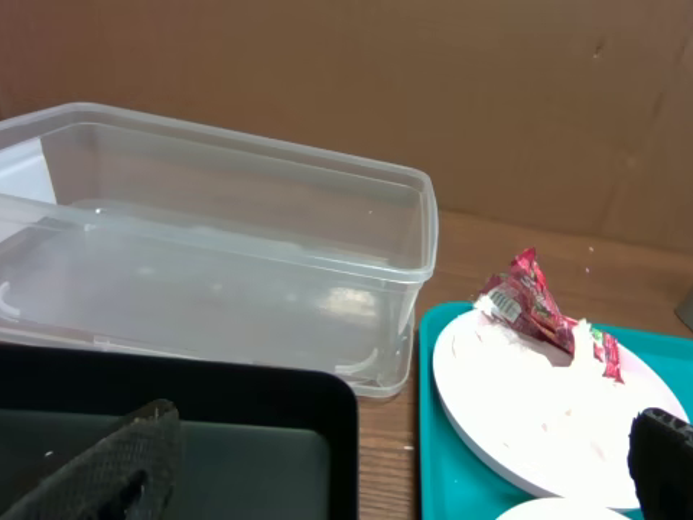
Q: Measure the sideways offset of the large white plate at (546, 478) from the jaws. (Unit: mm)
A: Right 84 mm
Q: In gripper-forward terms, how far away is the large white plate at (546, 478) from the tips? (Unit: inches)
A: 4.9 in
